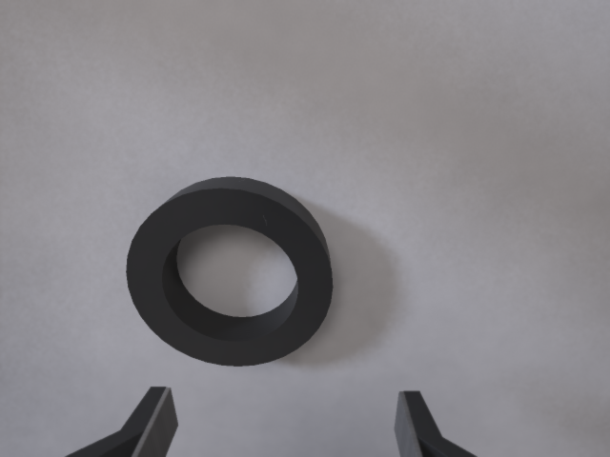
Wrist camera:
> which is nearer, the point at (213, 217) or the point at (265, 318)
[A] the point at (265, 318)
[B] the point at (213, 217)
[B] the point at (213, 217)
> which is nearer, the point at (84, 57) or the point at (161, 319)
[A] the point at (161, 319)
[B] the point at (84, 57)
[B] the point at (84, 57)
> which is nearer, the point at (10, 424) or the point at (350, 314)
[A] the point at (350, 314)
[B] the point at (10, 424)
[A] the point at (350, 314)
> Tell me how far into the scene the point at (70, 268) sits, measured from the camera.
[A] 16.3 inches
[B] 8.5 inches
[B] 8.5 inches
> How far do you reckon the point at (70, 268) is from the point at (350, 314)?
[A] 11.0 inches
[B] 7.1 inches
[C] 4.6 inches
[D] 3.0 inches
[B] 7.1 inches
